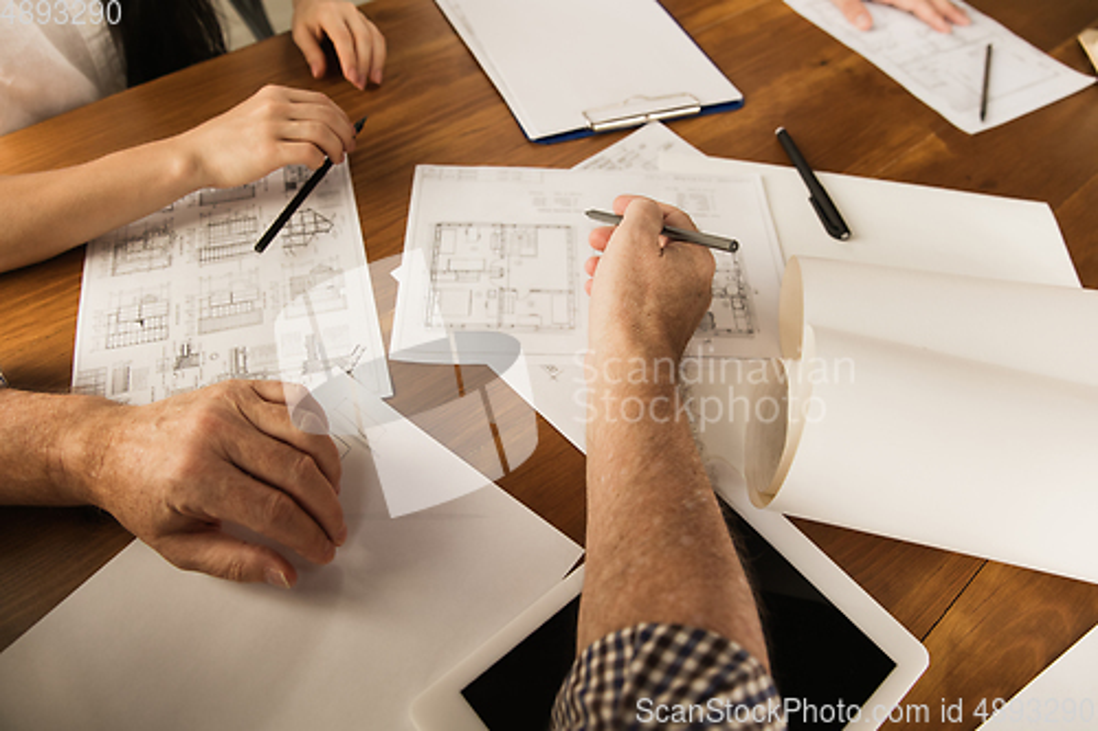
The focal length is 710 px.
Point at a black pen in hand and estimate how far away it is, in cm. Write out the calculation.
Location: (299, 198)
Endpoints: (258, 251), (365, 119)
Size in the image = sqrt((365 - 258)^2 + (251 - 119)^2) = 170 px
True size ≈ 12.8 cm
Distance from the camera = focal length * true size / size in the image = 710 * 12.8 / 170 = 53.5 cm
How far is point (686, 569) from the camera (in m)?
0.347
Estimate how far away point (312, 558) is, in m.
0.398
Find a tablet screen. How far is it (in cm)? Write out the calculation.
Location: (791, 646)
Endpoints: (462, 690), (861, 633)
Size in the image = sqrt((861 - 462)^2 + (690 - 633)^2) = 403 px
True size ≈ 21.6 cm
Distance from the camera = focal length * true size / size in the image = 710 * 21.6 / 403 = 38.1 cm
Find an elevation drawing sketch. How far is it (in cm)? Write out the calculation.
Location: (229, 295)
Endpoints: (77, 323), (367, 271)
Size in the image = sqrt((367 - 77)^2 + (323 - 271)^2) = 295 px
True size ≈ 20.6 cm
Distance from the camera = focal length * true size / size in the image = 710 * 20.6 / 295 = 49.6 cm
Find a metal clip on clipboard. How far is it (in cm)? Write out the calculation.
Location: (642, 110)
Endpoints: (587, 121), (699, 102)
Size in the image = sqrt((699 - 587)^2 + (121 - 102)^2) = 114 px
True size ≈ 9.7 cm
Distance from the camera = focal length * true size / size in the image = 710 * 9.7 / 114 = 60.4 cm
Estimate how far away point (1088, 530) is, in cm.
37.3
